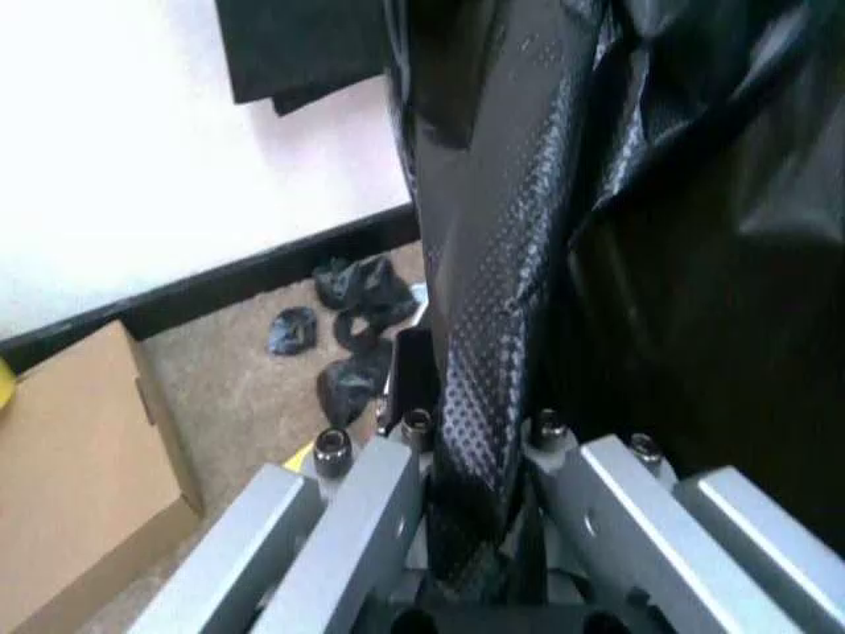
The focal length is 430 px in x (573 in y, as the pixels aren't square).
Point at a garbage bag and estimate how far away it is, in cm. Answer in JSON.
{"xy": [295, 326], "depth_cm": 53.7}
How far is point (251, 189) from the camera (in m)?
0.470
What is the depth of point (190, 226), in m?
0.465
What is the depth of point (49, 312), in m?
0.457
